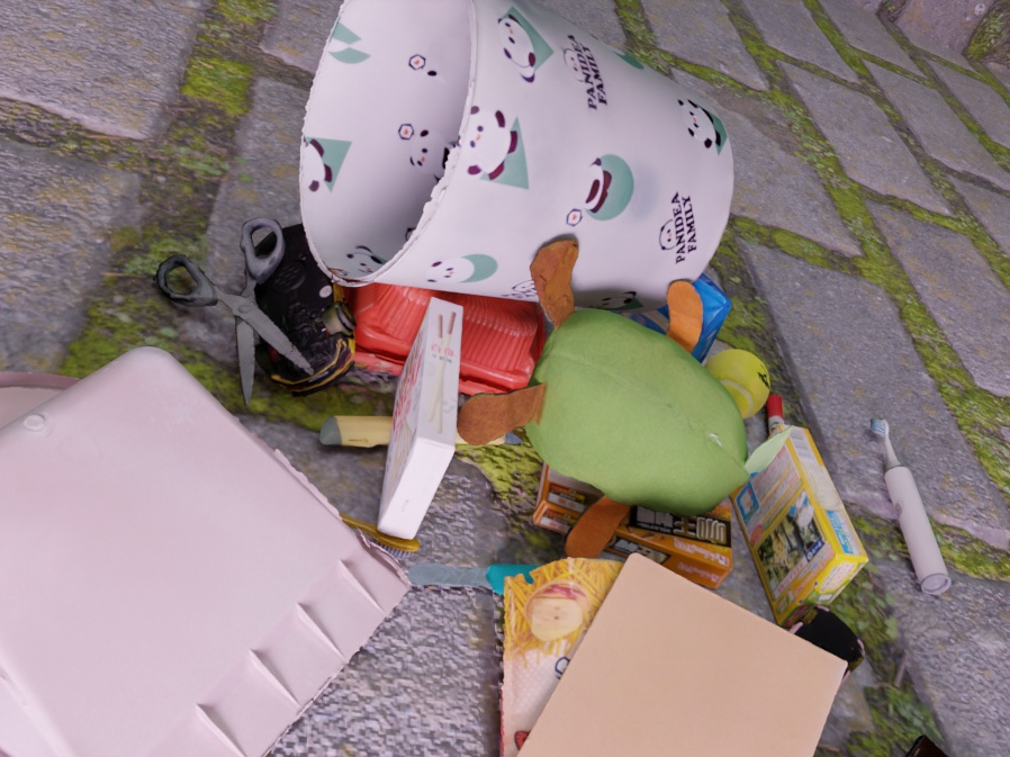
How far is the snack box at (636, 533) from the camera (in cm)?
78.2
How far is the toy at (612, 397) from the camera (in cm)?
73.1
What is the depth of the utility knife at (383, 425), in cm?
75.5
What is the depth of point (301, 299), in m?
0.74
